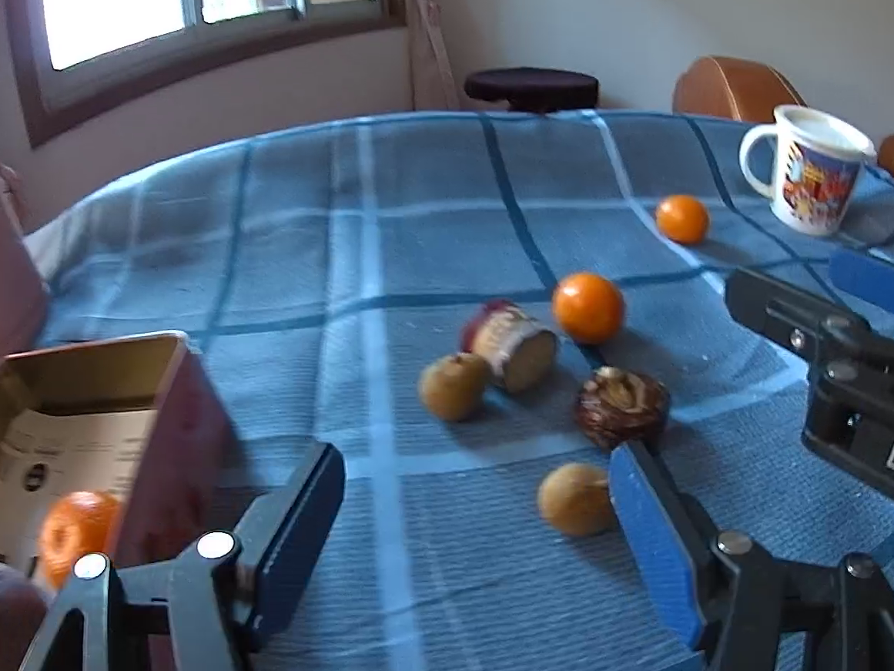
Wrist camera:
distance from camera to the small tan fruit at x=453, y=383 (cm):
18
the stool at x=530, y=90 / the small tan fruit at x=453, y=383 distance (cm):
190
